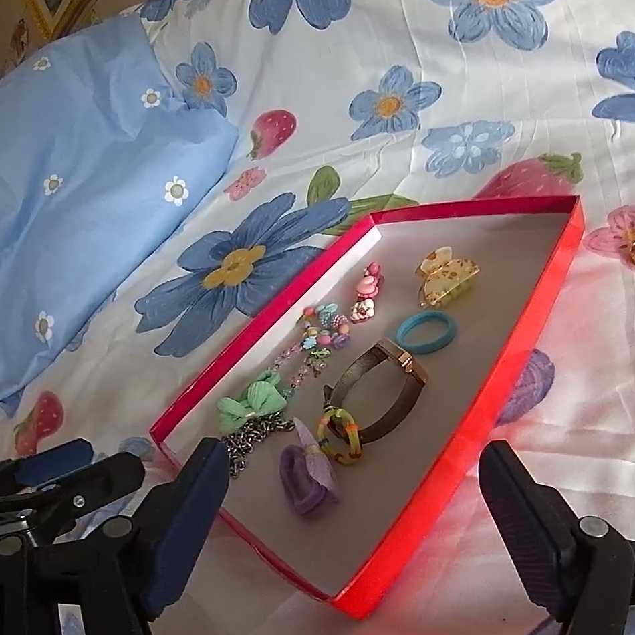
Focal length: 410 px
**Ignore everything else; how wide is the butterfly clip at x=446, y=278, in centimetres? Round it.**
Approximately 3 cm

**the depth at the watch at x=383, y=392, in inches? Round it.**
Approximately 9 in

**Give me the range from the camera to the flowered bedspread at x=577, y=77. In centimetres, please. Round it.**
Approximately 39 cm

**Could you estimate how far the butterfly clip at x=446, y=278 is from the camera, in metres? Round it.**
Approximately 0.26 m

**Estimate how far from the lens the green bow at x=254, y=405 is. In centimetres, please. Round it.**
Approximately 25 cm

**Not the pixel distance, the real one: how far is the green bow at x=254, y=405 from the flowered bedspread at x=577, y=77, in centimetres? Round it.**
Approximately 53 cm

